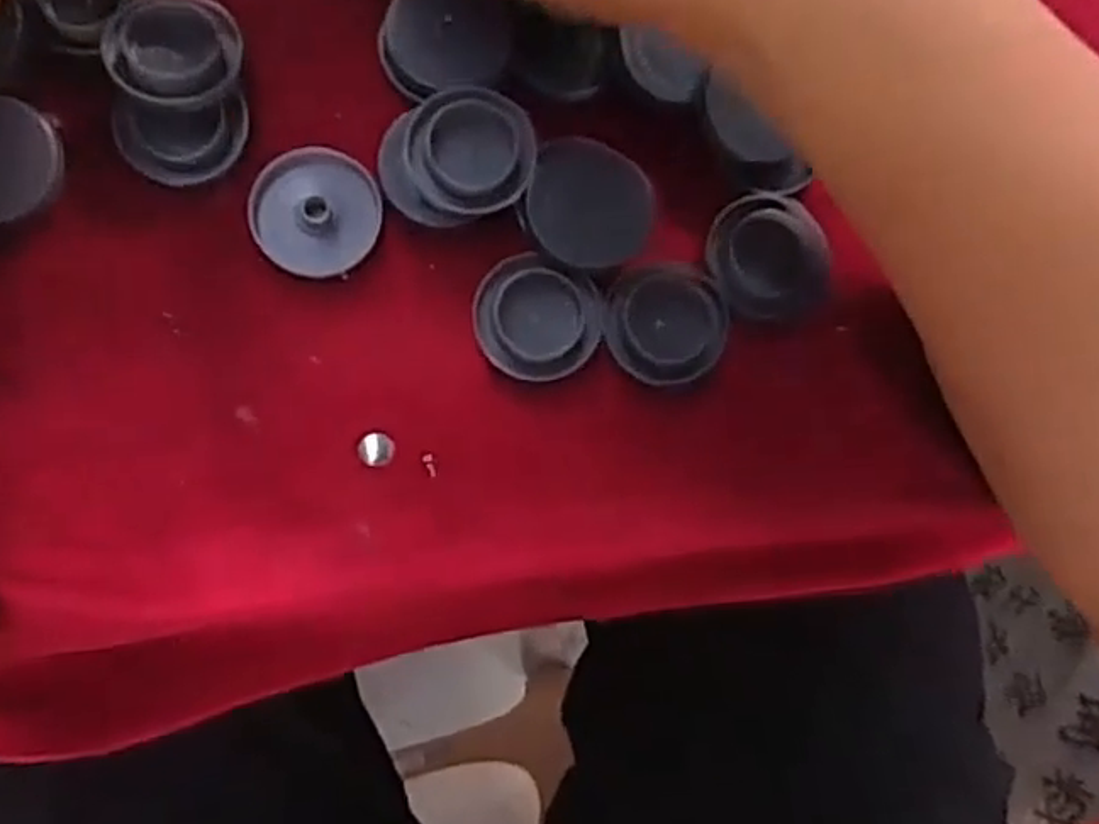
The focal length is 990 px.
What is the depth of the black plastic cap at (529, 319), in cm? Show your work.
Endpoints: (533, 253), (533, 385)
Real span ≈ 3.5 cm
Apparent span = 385 - 253 = 132 px
Depth = focal length · real span / apparent span = 990 · 3.5 / 132 = 26.2 cm
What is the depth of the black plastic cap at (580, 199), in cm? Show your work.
Endpoints: (589, 139), (589, 276)
Real span ≈ 3.6 cm
Apparent span = 276 - 139 = 137 px
Depth = focal length · real span / apparent span = 990 · 3.6 / 137 = 26.0 cm
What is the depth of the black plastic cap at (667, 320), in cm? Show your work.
Endpoints: (605, 327), (728, 327)
Real span ≈ 3.3 cm
Apparent span = 728 - 605 = 123 px
Depth = focal length · real span / apparent span = 990 · 3.3 / 123 = 26.6 cm
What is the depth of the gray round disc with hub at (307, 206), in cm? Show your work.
Endpoints: (247, 214), (384, 214)
Real span ≈ 3.6 cm
Apparent span = 384 - 247 = 137 px
Depth = focal length · real span / apparent span = 990 · 3.6 / 137 = 26.0 cm
